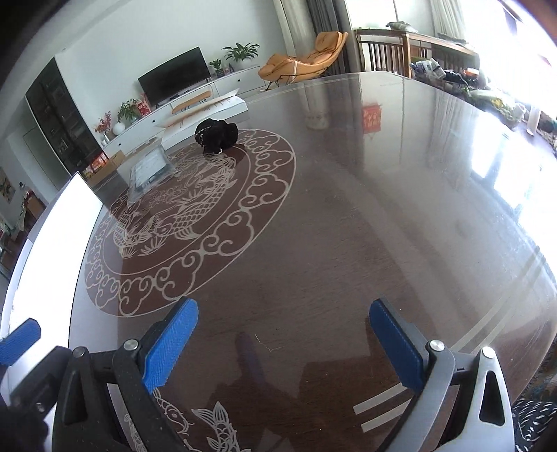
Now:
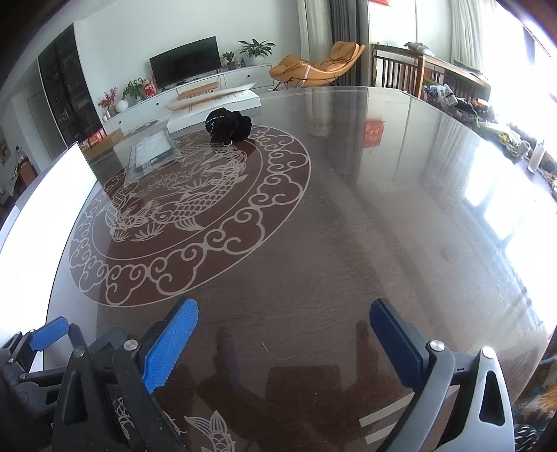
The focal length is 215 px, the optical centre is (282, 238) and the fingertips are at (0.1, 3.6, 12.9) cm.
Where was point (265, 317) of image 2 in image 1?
[258, 310]
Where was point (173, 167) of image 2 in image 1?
[170, 182]
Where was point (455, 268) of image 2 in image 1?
[469, 242]
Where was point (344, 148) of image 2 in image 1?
[344, 138]
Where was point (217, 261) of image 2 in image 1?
[212, 264]
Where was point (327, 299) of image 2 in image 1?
[315, 288]
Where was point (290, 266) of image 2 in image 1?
[278, 260]
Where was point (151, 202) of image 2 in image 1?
[153, 218]
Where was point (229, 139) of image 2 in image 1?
[218, 147]
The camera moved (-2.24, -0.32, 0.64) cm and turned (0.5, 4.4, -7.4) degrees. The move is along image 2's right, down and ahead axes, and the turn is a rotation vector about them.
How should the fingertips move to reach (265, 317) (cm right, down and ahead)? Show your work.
Match in image 1: (258, 310)
Lens distortion: small
With the camera's turn undone = (258, 310) rotated by (-0.5, -4.4, 7.4) degrees = (232, 308)
Disparity in x = 232 - 265 = -33 px
Pixels from centre = 232 - 282 = -50 px
Depth = (focal length × move right - pixels from centre × move ahead) / disparity = (215 × (-2.24) - (-50) × 0.64) / (-33) = (-481.6 - (-32)) / (-33) = -449.6 / (-33) = 13.6 cm
Right of the camera ≈ -1.1 cm
Down from the camera ≈ 5.2 cm
Offset = (right, down, depth) - fingertips = (-1.1, 5.2, 13.6) - (0.1, 3.6, 12.9) = (-1.2, 1.6, 0.7) cm
Is that point where the fingertips would close? maybe
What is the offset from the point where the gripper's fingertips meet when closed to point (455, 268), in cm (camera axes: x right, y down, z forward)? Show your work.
Match in image 1: (469, 242)
Lens distortion: too large to triangulate
Depth by eye ≈ 13.0 cm
Right of the camera ≈ 14.0 cm
Down from the camera ≈ 2.4 cm
Offset = (right, down, depth) - fingertips = (14.0, 2.4, 13.0) - (0.1, 3.6, 12.9) = (13.9, -1.2, 0.1) cm
Is that point where the fingertips would close? no
